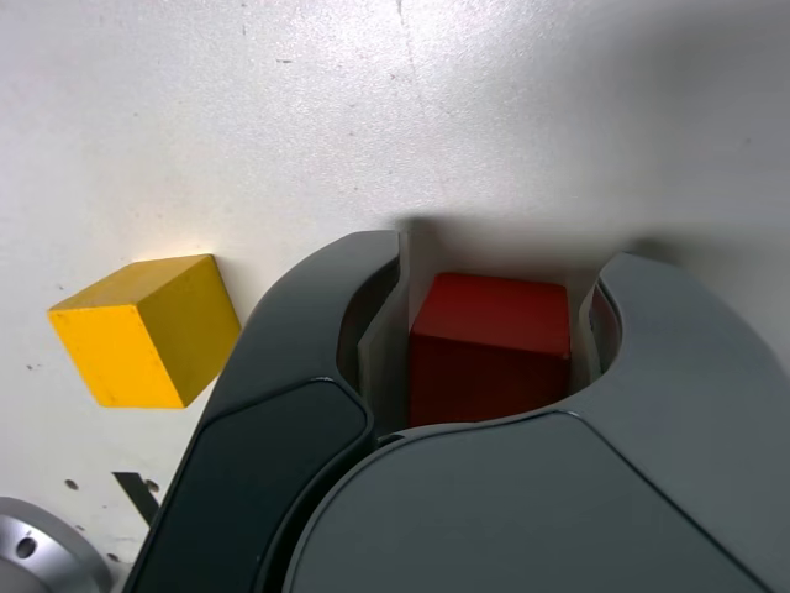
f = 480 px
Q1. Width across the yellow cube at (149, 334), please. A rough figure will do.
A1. 2 inches.

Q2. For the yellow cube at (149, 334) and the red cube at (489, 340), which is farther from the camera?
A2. The yellow cube.

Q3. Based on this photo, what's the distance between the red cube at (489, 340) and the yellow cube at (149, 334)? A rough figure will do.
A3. 4 inches.

